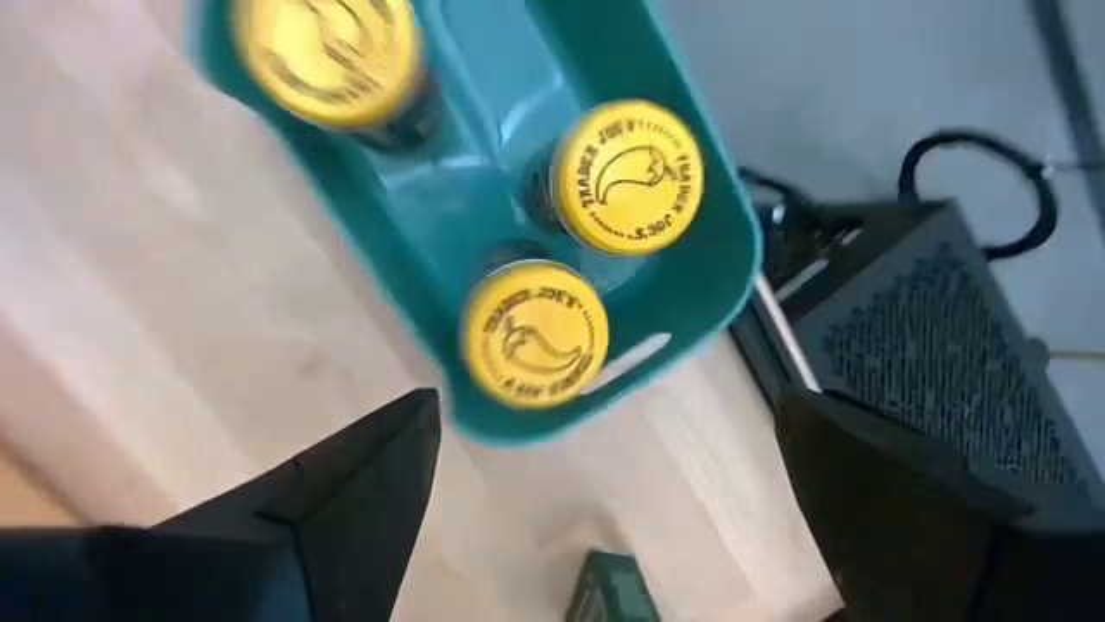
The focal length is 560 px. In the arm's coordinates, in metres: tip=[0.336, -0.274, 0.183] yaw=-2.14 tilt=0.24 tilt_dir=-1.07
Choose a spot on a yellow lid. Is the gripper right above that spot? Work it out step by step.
Yellow lid: pixel (536, 330)
Spot straight below the gripper: (562, 336)
Error right in the image ≈ -0.008 m
Error up in the image ≈ 0.002 m
Image right, in the arm's axes = (cos(yaw), sin(yaw)) = (cos(-2.14), sin(-2.14)) = (-0.539, -0.842)
Image up, in the arm's axes = (-sin(yaw), cos(yaw)) = (0.842, -0.539)
Move = error right × image right + error up × image up = -0.008 × (-0.539, -0.842) + 0.002 × (0.842, -0.539) = (0.006, 0.006) m
Goal = tip + move = (0.336, -0.274) + (0.006, 0.006) = (0.342, -0.268) m
Length of the move = √(0.006² + 0.006²) = 0.008 m
Lined up (within 0.02 m)? 0.008 < 0.02, so yes
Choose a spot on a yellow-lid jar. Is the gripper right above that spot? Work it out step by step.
Yellow-lid jar: pixel (618, 187)
Spot straight below the gripper: (562, 336)
Error right in the image ≈ 0.018 m
Error up in the image ≈ 0.047 m
Image right, in the arm's axes = (cos(yaw), sin(yaw)) = (cos(-2.14), sin(-2.14)) = (-0.539, -0.842)
Image up, in the arm's axes = (-sin(yaw), cos(yaw)) = (0.842, -0.539)
Move = error right × image right + error up × image up = 0.018 × (-0.539, -0.842) + 0.047 × (0.842, -0.539) = (0.030, -0.040) m
Goal = tip + move = (0.336, -0.274) + (0.030, -0.040) = (0.366, -0.314) m
Length of the move = √(0.030² + (-0.040)²) = 0.050 m
Lined up (within 0.02 m)? 0.050 ≥ 0.02, so no
